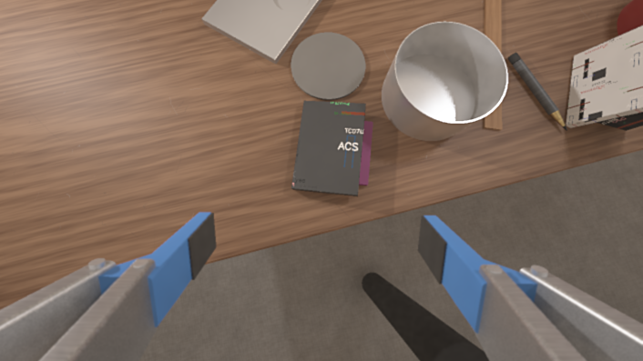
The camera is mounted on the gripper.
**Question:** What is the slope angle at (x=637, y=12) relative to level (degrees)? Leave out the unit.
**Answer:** 86

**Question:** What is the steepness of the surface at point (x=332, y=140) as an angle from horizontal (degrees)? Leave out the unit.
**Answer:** 9

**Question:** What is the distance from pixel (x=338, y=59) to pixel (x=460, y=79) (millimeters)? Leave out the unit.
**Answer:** 163

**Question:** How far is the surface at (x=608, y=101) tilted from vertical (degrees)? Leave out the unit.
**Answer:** 16

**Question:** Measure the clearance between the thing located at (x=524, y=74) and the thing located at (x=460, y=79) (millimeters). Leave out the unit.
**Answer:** 67

